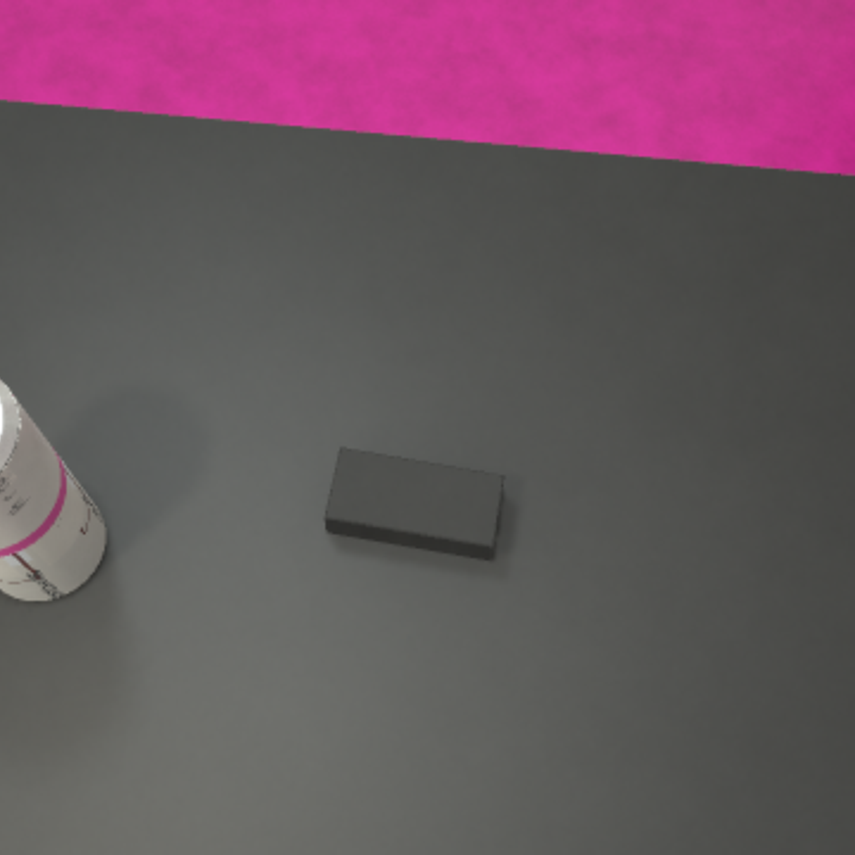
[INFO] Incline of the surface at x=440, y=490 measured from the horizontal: 0°
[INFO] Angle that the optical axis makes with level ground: 67°
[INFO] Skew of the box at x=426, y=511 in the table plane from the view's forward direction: 85°
